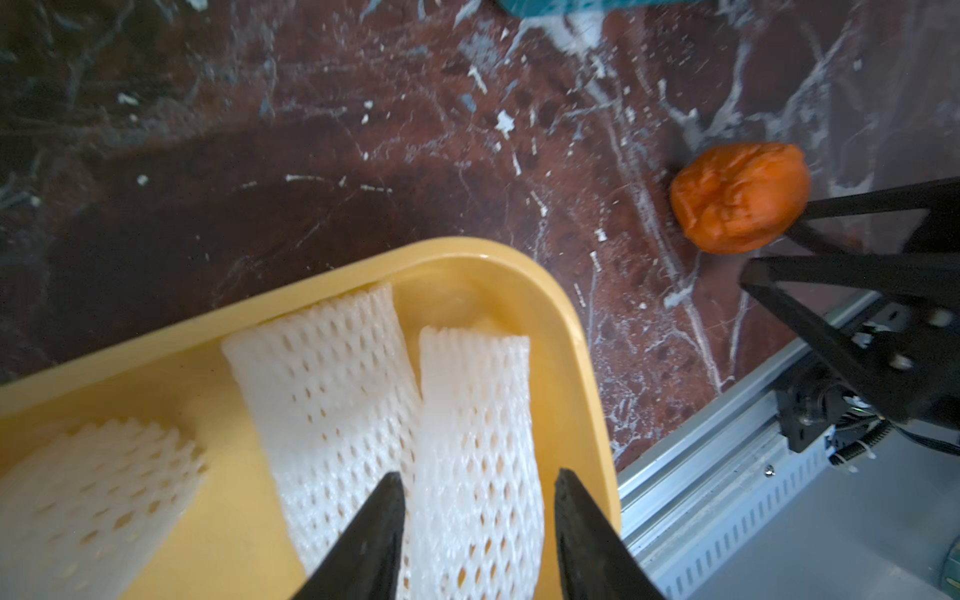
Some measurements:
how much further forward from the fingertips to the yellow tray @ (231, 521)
0.026 metres
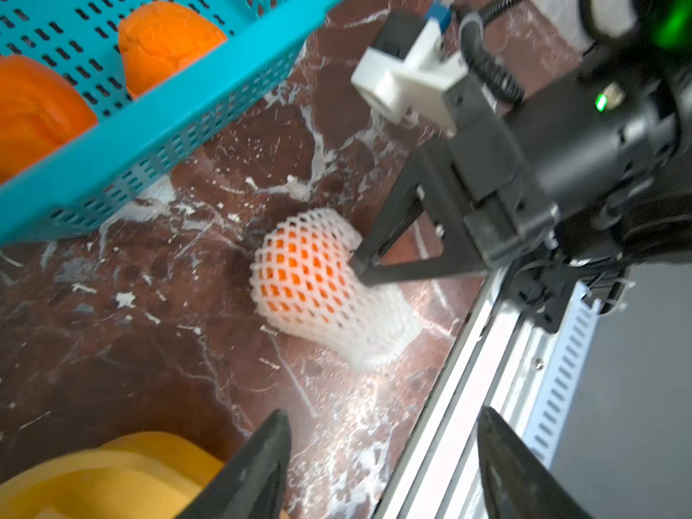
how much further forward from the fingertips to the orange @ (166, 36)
0.130 metres
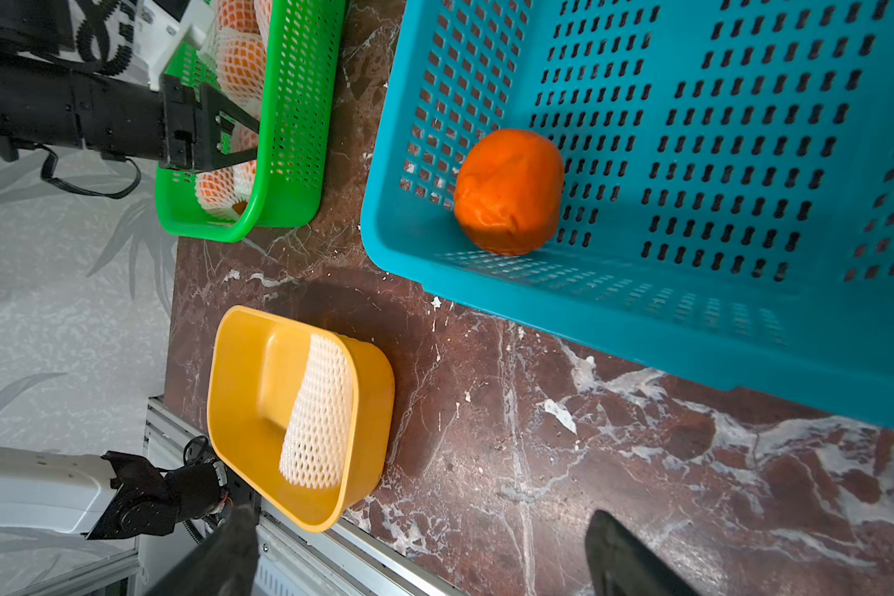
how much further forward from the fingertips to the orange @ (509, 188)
0.158 metres
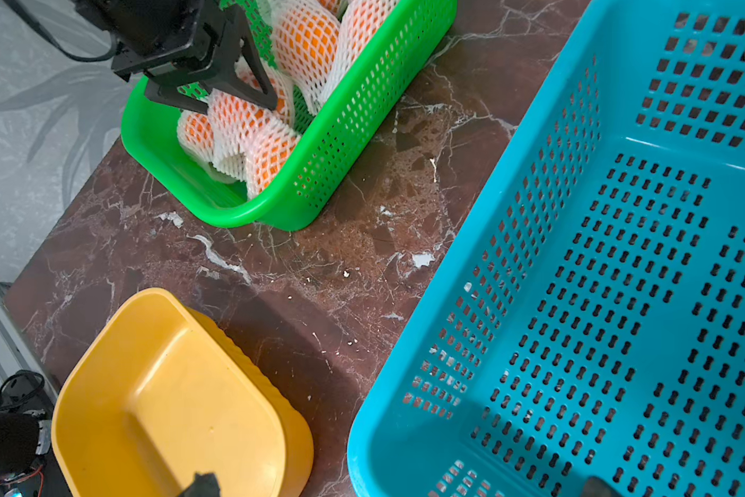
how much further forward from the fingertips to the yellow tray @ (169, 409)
0.213 metres
